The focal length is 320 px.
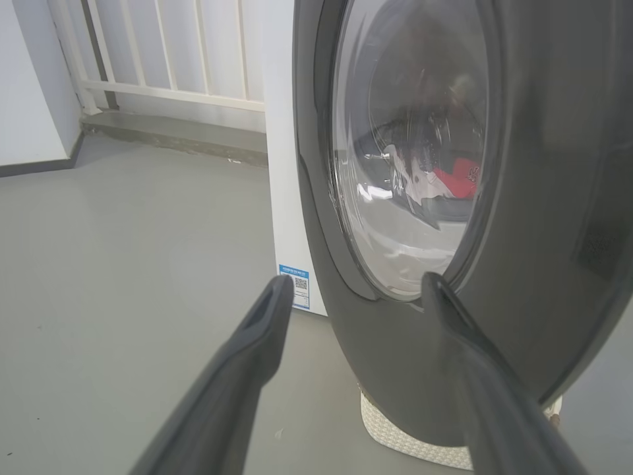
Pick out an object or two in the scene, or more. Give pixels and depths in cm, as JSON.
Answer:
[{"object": "white railing", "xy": [165, 66], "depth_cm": 128.5}]

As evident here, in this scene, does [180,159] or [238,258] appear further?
[180,159]

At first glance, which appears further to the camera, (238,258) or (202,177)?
(202,177)

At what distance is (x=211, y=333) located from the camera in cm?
63.6

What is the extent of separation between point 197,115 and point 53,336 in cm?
103.6

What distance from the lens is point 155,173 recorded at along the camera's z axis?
116.1 centimetres

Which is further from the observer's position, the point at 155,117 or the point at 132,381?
the point at 155,117

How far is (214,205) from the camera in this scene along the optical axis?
1012 mm

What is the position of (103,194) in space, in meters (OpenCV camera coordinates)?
(-0.628, -0.125, 1.031)

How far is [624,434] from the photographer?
48.8 cm

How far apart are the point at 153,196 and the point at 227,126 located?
500 millimetres

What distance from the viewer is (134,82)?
1.361 m

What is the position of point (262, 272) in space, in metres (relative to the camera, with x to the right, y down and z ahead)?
(-0.124, 0.085, 0.781)

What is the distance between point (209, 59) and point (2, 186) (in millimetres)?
757

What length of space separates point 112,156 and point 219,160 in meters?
0.378

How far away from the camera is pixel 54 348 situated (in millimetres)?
595

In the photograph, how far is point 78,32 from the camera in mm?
1286

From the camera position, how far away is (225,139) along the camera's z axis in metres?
1.295
